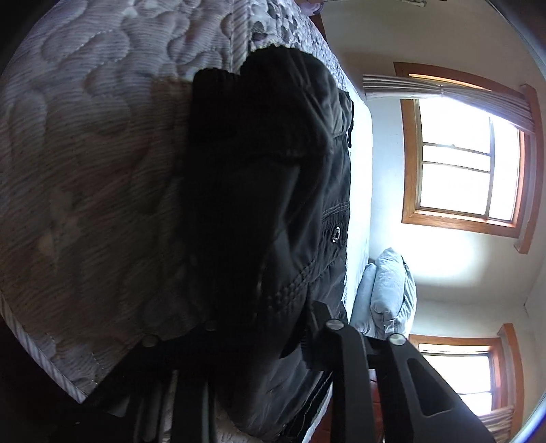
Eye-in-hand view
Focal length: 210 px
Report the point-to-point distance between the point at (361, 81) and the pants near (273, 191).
The pants near (273, 191) lies at a distance from the point at (361, 81) of about 225.0 cm.
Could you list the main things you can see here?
There is a bed with a quilted cover, a dark piece of clothing, pillows, windows with curtains, and a black gripper.
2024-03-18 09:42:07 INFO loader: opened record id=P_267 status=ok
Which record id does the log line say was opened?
The log line says record P_267 was opened.
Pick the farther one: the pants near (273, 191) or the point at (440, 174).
Comparing how far the pants near (273, 191) and the point at (440, 174) are from the camera, the farther is the point at (440, 174).
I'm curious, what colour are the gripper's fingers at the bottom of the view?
The gripper's fingers are black.
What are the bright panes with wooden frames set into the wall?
Windows
